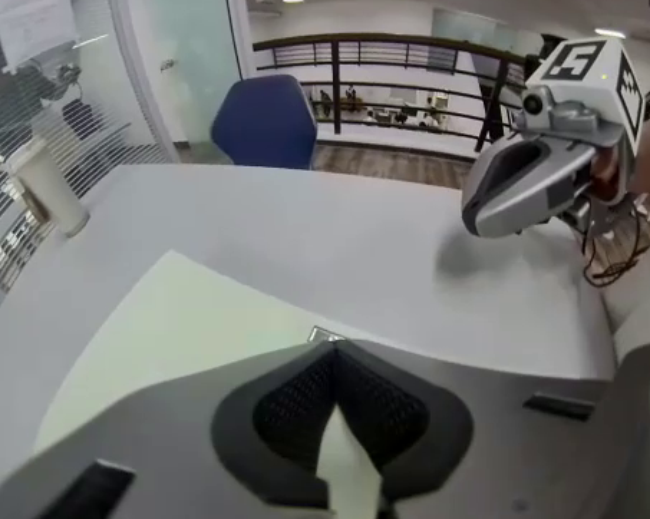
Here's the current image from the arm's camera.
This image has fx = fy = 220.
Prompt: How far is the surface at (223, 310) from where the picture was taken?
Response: around 13.1 centimetres

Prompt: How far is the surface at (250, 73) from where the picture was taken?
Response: around 131.6 centimetres

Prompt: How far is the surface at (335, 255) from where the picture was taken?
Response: around 21.9 centimetres

